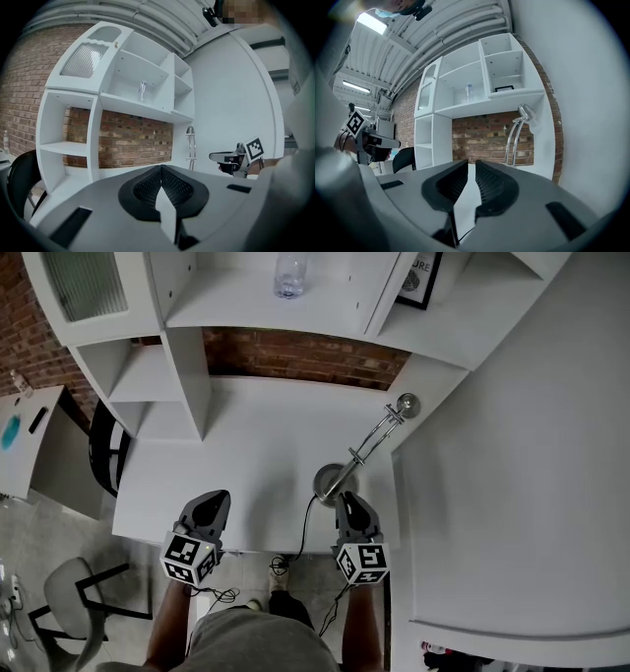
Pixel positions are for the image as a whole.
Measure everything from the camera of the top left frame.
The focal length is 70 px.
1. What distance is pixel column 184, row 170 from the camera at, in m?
0.085m
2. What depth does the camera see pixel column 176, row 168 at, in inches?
3.7in
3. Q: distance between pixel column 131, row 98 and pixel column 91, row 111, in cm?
37.3cm
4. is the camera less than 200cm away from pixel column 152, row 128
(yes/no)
yes
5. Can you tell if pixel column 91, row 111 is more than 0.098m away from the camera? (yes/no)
yes
